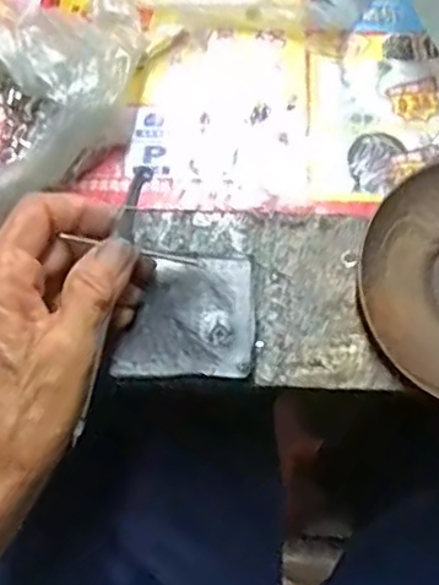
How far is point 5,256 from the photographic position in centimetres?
28.6

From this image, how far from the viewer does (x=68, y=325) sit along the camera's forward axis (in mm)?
286

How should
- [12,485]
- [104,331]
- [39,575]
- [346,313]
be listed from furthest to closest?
[39,575] > [346,313] > [104,331] > [12,485]

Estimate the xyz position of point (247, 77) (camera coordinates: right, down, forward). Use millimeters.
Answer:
(14, -109, 384)

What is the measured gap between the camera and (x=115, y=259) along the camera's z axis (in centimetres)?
30.8

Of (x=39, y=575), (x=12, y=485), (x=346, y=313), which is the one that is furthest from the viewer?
(x=39, y=575)

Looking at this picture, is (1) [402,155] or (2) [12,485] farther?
(1) [402,155]

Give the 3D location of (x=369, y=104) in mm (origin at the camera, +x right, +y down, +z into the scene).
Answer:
(75, -93, 379)

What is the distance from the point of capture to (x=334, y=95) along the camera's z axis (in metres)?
0.38

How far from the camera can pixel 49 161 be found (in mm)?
345

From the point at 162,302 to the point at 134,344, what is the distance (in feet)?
0.07

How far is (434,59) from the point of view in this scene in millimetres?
384

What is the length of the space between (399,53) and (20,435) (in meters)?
0.26

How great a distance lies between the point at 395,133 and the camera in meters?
0.38

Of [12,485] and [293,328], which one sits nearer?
[12,485]

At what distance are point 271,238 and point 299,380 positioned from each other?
6.9cm

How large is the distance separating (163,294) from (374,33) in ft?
0.57

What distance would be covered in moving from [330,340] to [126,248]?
0.11m

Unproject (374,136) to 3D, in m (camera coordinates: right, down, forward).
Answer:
(0.076, -0.077, 0.376)

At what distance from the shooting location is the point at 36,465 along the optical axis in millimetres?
281

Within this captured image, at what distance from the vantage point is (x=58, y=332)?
0.926ft

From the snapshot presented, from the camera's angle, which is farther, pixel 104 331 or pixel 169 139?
pixel 169 139

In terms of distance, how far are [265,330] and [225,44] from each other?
14.9cm
